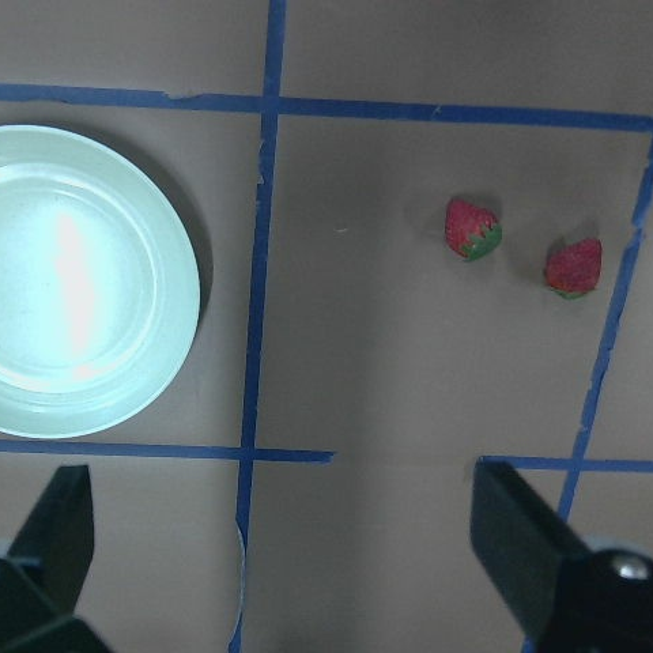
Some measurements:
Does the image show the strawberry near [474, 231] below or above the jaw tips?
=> The strawberry near [474, 231] appears above the jaw tips in the image.
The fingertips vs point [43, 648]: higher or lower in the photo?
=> In the photo, the fingertips appear higher than point [43, 648].
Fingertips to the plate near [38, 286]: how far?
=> 291 mm away.
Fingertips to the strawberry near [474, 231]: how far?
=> 269 mm away.
